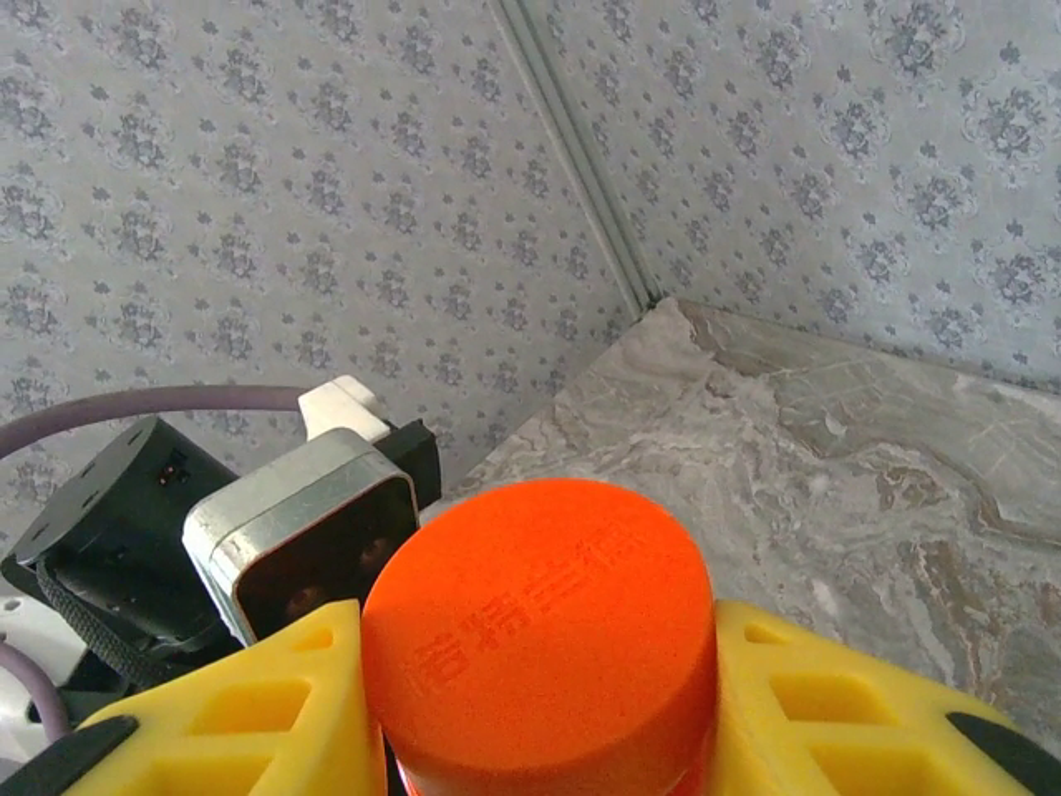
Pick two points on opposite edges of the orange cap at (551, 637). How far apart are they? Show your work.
Actual span: about 4.4 cm
Opposite edges: (363, 637), (713, 637)
Span in the image = 713 - 363 = 350 px
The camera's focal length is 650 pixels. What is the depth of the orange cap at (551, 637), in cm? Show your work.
Distance = focal length * actual span / span in the image = 650 * 4.4 / 350 = 8.2 cm
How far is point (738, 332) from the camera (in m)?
0.776
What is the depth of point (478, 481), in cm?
79.5
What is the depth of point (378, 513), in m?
0.137
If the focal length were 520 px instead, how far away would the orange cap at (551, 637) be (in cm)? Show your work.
Distance = focal length * actual span / span in the image = 520 * 4.4 / 350 = 6.5 cm
